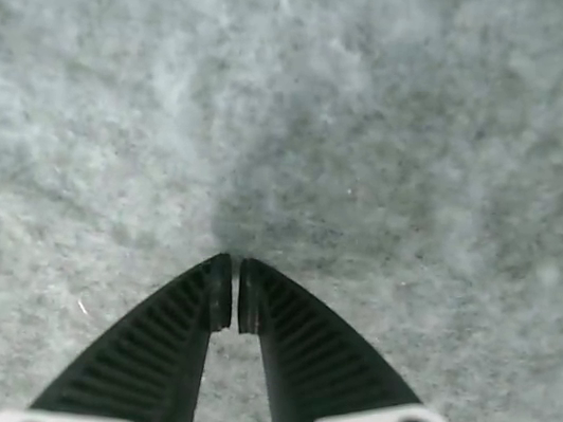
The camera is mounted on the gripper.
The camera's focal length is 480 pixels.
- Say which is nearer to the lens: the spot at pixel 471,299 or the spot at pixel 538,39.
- The spot at pixel 538,39.
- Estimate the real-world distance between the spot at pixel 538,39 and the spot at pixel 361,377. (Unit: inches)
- About 2.8 inches.
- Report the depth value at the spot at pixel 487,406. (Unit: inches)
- About 5.8 inches.
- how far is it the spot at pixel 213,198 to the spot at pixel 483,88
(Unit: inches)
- About 2.4 inches.
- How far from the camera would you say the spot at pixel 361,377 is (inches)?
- About 3.5 inches.
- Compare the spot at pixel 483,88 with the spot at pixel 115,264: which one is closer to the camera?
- The spot at pixel 483,88.
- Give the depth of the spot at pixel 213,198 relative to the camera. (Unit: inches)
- About 4.4 inches.
